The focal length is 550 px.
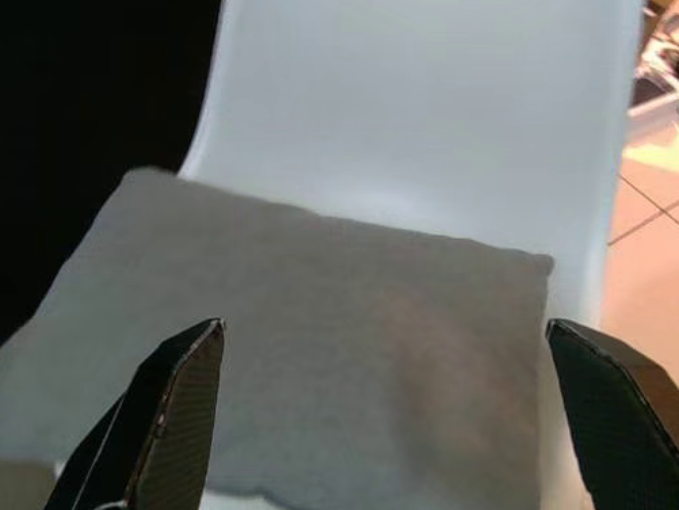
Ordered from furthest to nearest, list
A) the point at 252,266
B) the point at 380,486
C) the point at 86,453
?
the point at 252,266 → the point at 380,486 → the point at 86,453

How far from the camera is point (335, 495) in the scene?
1.016 feet

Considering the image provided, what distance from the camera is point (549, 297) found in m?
0.439

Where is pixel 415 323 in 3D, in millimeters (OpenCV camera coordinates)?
(51, 46, 373)

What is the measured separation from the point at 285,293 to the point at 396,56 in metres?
0.218

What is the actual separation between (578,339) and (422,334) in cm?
26.8

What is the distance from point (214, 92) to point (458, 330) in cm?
32.0

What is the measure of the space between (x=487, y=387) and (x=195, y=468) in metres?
0.293

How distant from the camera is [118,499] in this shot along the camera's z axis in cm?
6.8

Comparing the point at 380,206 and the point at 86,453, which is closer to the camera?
the point at 86,453

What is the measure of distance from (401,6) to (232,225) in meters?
0.218

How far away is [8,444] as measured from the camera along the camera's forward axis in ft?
1.162

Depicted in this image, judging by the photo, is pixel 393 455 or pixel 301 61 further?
pixel 301 61

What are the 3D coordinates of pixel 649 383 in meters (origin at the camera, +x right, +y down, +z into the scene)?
(0.047, 0.020, 0.084)

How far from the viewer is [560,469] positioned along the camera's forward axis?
34.8cm

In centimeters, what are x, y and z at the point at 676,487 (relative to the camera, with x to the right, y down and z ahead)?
(4.4, 3.0, 7.2)

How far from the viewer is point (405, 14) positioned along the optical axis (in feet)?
1.452

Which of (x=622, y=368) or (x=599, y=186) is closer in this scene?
(x=622, y=368)

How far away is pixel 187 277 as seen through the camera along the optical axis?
0.402 m

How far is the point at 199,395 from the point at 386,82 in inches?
16.25

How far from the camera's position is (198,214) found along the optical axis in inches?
17.44

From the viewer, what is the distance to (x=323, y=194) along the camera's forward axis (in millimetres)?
500

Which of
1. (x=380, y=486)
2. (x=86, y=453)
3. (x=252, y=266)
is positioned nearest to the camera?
(x=86, y=453)
